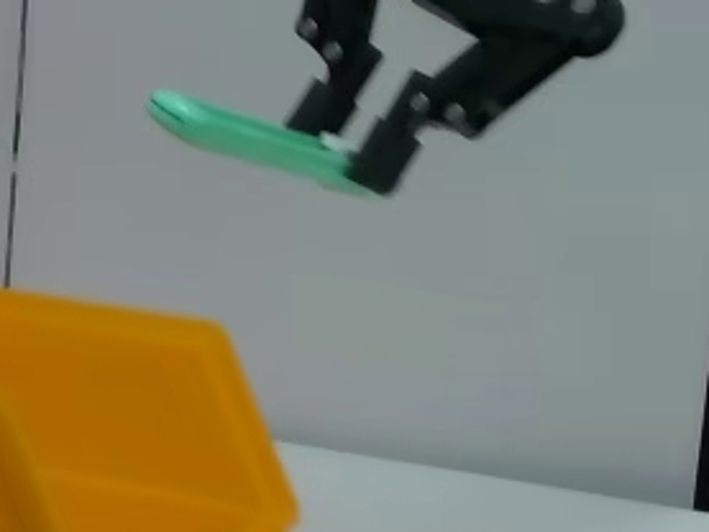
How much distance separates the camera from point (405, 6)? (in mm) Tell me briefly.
Roughly 823mm from the viewpoint.
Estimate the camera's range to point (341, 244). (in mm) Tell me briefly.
About 846mm.
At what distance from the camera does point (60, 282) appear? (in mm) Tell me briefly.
I'd say 884mm.
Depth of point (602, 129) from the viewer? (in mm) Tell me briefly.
About 809mm from the camera.
